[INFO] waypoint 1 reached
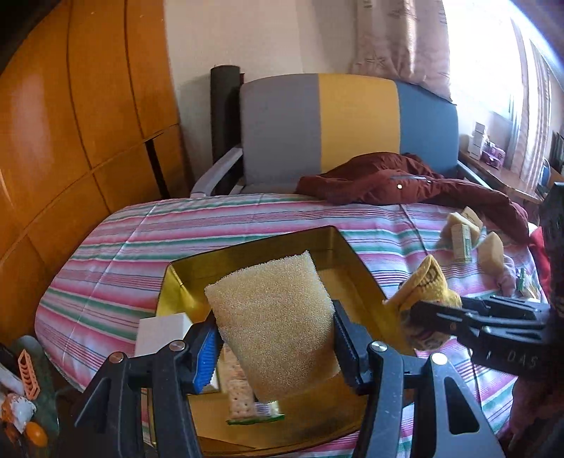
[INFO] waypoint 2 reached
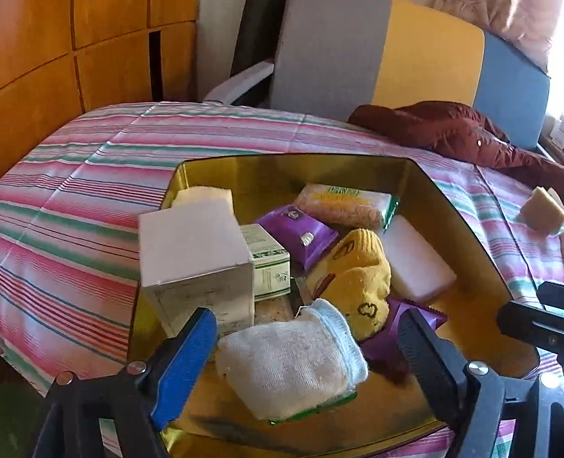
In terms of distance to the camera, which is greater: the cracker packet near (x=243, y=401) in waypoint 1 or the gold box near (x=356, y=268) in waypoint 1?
That's the gold box.
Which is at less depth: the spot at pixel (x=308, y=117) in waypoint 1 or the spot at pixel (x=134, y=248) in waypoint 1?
That's the spot at pixel (x=134, y=248) in waypoint 1.
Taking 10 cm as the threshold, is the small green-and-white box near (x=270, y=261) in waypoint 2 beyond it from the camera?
yes
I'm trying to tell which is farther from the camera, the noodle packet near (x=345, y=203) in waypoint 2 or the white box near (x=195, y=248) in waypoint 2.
The noodle packet sits farther back.
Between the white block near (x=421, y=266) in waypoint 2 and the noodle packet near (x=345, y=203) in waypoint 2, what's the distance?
approx 10 cm
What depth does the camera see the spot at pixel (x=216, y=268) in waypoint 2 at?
11 cm or so.
